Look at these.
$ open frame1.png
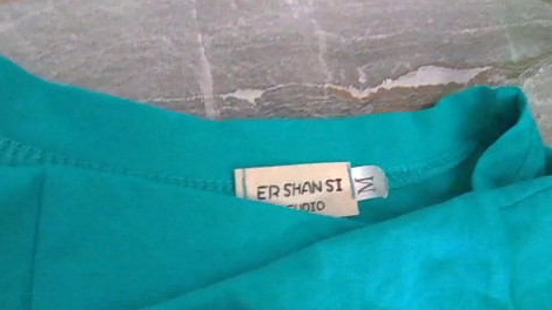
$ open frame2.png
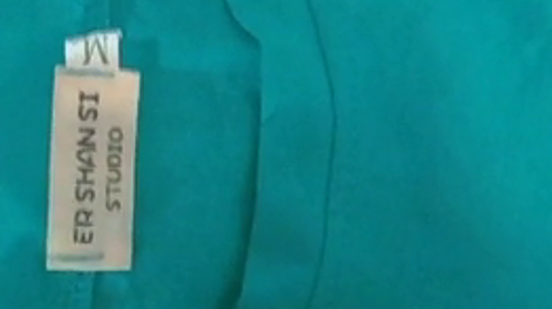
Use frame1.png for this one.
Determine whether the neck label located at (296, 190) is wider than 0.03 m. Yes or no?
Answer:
no
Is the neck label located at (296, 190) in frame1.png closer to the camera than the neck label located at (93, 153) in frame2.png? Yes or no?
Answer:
yes
